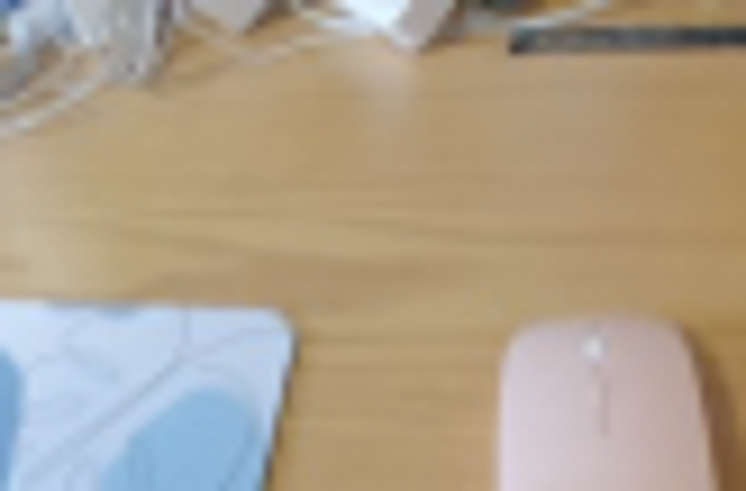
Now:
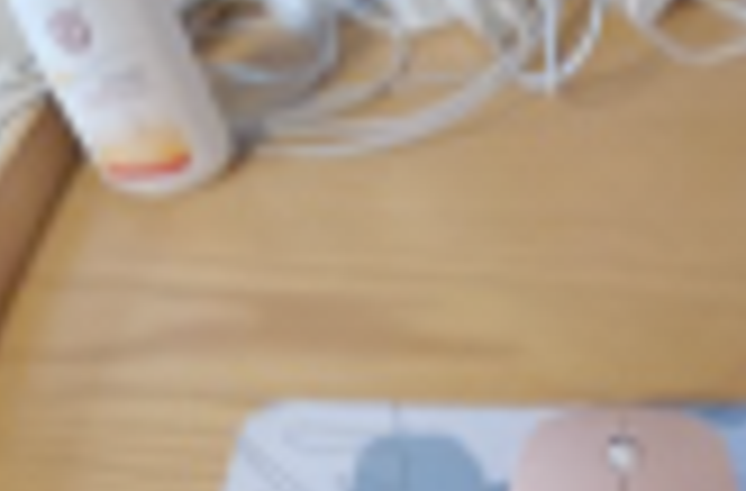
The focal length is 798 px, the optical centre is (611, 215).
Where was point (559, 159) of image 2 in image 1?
[119, 134]
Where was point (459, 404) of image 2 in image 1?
out of view
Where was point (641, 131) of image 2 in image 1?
[184, 112]
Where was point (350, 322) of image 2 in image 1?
out of view
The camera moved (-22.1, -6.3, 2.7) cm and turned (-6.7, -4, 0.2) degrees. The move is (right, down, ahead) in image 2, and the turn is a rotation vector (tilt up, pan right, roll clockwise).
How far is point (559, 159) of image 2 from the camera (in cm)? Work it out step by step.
Match in image 1: (119, 134)
Lens distortion: too large to triangulate
Estimated depth ≈ 36.0 cm
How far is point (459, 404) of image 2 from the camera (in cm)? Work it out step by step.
Match in image 1: out of view, so can't triangulate
Estimated depth ≈ 28.0 cm
